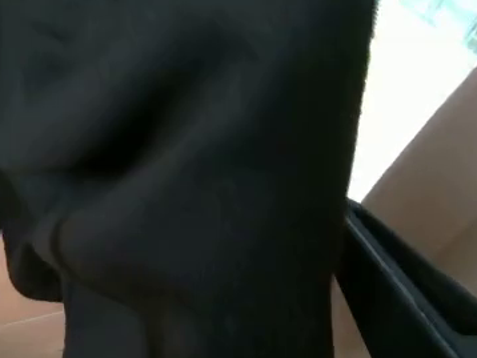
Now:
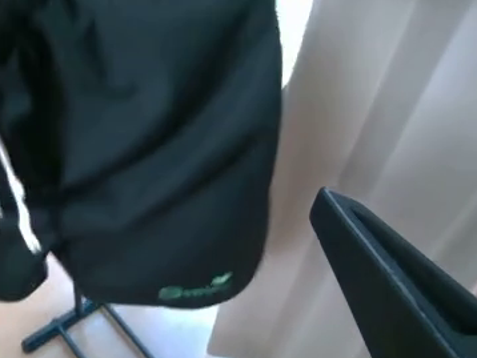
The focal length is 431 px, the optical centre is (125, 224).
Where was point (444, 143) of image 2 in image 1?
out of view
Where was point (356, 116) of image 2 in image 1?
out of view
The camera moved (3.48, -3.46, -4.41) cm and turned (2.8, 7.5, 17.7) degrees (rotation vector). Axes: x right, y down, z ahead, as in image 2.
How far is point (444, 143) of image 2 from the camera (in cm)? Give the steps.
Same point in image 1: out of view, so can't triangulate
Depth by eye ~ 49.7 cm
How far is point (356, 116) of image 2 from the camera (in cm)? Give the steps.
Same point in image 1: out of view, so can't triangulate
Depth by eye ~ 60.8 cm
